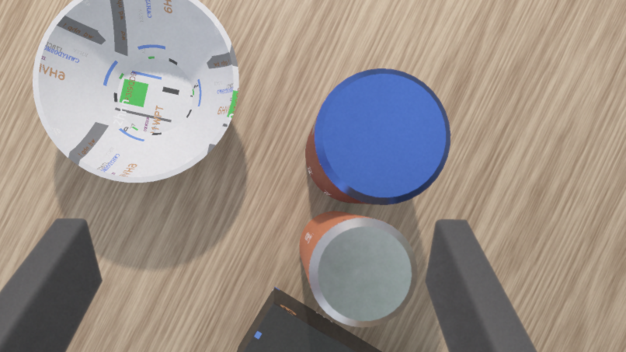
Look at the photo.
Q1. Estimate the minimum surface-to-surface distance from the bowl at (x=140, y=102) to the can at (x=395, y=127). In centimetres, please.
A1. 5.1 cm

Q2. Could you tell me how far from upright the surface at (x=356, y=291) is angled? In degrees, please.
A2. 90 degrees

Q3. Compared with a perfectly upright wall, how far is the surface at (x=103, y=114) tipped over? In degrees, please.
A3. 42 degrees

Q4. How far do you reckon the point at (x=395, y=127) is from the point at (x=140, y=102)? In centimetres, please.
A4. 19.7 cm

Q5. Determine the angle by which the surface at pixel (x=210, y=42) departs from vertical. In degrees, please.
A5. 35 degrees

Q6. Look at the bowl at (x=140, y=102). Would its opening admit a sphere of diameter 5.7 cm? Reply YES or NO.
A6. YES

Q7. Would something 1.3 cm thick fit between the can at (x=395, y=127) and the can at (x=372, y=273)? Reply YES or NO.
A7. NO

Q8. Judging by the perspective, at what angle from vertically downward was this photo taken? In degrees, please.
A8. 5 degrees

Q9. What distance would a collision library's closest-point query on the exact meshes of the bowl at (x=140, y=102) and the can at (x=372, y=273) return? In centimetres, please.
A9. 8.1 cm

